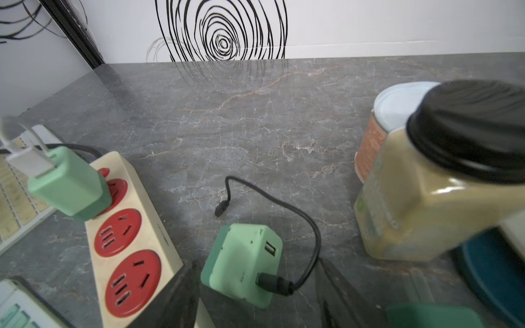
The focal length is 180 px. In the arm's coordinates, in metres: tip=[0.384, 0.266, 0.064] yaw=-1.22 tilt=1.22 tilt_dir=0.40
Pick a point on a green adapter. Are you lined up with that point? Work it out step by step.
Green adapter: pixel (245, 254)
Going straight down, the gripper lands at: (261, 276)
Offset right in the image: about -0.010 m
Offset up in the image: about 0.010 m
Image right, in the arm's axes = (cos(yaw), sin(yaw)) = (cos(-1.22), sin(-1.22)) = (0.344, -0.939)
Image up, in the arm's axes = (-sin(yaw), cos(yaw)) = (0.939, 0.344)
Move = offset right * image right + offset up * image up = -0.010 * (0.344, -0.939) + 0.010 * (0.939, 0.344) = (0.006, 0.013) m
New position = tip + move = (0.384, 0.266) + (0.006, 0.013) = (0.390, 0.279) m
Distance to move = sqrt(0.006^2 + 0.013^2) = 0.014 m
Lined up (within 0.02 m)? 0.014 < 0.02, so yes
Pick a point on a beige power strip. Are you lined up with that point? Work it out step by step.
Beige power strip: pixel (133, 270)
Going straight down, the gripper lands at: (261, 276)
Offset right in the image: about -0.089 m
Offset up in the image: about 0.007 m
Image right, in the arm's axes = (cos(yaw), sin(yaw)) = (cos(-1.22), sin(-1.22)) = (0.344, -0.939)
Image up, in the arm's axes = (-sin(yaw), cos(yaw)) = (0.939, 0.344)
Move = offset right * image right + offset up * image up = -0.089 * (0.344, -0.939) + 0.007 * (0.939, 0.344) = (-0.024, 0.086) m
New position = tip + move = (0.384, 0.266) + (-0.024, 0.086) = (0.360, 0.352) m
Distance to move = sqrt((-0.024)^2 + 0.086^2) = 0.089 m
Lined up (within 0.02 m)? 0.089 >= 0.02, so no
